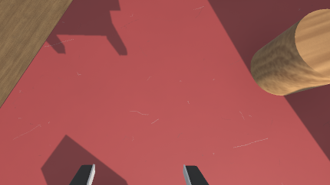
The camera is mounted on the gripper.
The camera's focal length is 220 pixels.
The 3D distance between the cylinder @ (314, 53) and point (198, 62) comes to 8 cm.
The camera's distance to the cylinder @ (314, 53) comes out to 15 cm.
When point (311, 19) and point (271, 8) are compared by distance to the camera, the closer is point (311, 19).
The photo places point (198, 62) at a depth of 20 cm.
